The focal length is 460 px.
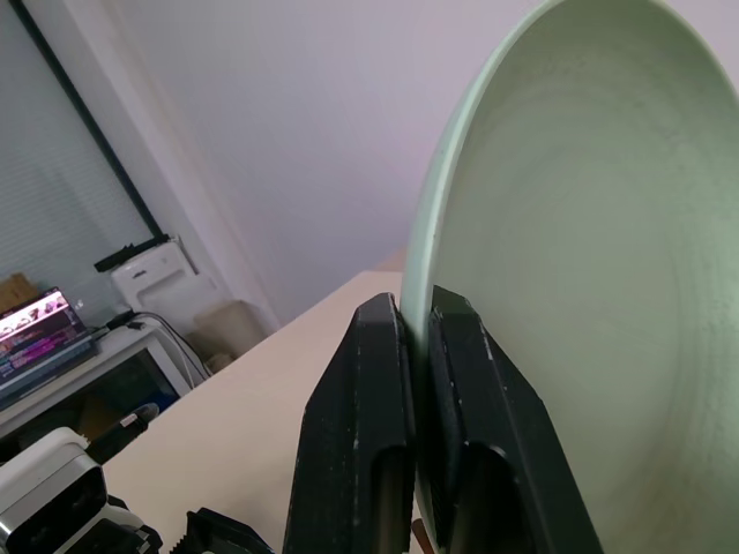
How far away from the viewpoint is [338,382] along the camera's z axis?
0.224 feet

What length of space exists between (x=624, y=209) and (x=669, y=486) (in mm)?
91

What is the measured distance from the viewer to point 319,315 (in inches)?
27.80

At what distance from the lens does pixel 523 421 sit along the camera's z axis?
0.207ft

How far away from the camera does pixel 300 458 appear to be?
61mm

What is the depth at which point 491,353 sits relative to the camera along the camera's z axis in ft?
0.233

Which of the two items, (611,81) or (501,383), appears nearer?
(501,383)

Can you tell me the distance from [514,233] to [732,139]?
0.097 meters

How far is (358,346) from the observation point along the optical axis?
71 millimetres

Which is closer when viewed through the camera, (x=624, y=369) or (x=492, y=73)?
(x=492, y=73)

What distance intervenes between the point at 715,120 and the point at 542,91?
7.8 cm

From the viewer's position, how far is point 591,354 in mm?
140

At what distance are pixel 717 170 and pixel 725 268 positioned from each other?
3.5 centimetres

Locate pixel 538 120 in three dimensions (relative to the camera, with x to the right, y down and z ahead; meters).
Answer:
(0.047, -0.042, 0.122)

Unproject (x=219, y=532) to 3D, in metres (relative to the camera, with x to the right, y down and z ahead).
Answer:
(-0.070, 0.125, 0.220)

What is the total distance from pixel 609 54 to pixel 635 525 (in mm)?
144

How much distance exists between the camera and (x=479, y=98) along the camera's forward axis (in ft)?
0.278

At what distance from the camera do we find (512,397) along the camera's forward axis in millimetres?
66

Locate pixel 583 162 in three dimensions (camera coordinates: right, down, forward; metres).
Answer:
(0.065, -0.034, 0.134)

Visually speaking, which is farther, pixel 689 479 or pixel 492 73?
pixel 689 479

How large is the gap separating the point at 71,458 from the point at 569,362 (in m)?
0.202
